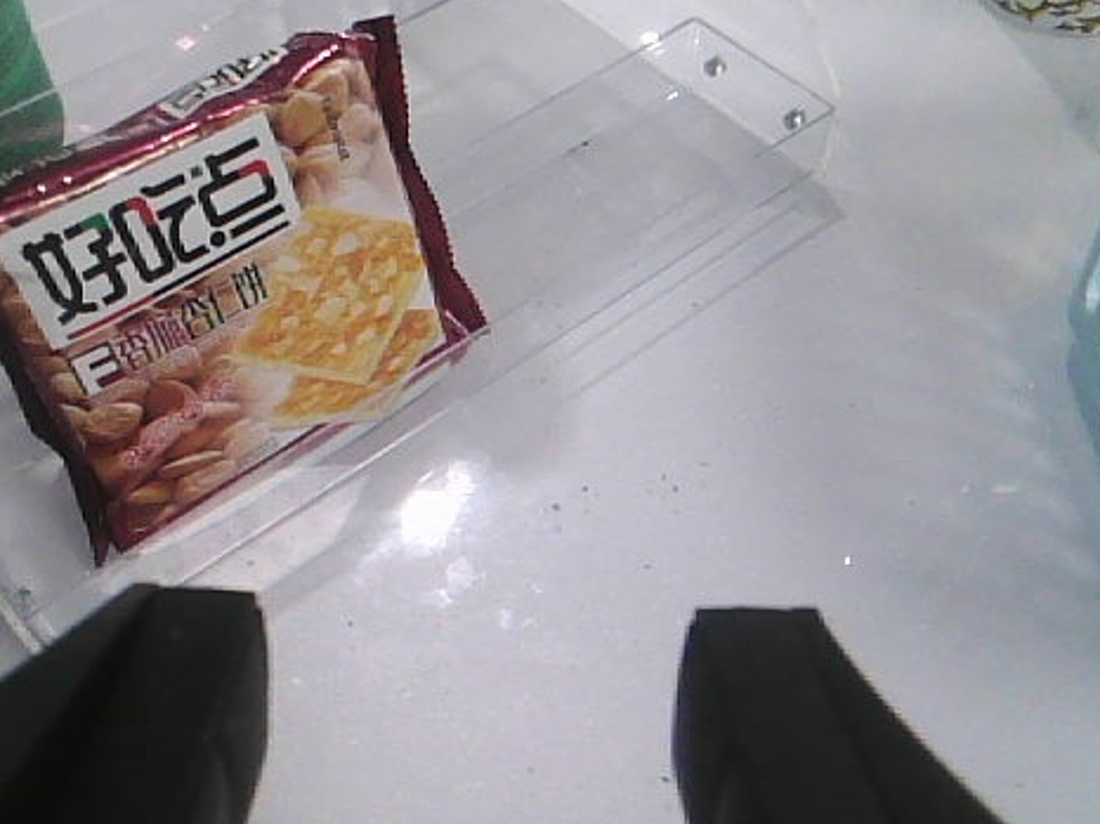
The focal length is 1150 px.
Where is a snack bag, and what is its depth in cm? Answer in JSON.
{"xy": [206, 289], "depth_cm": 32.5}
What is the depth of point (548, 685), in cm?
34.8
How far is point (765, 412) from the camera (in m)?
0.406
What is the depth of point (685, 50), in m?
0.527
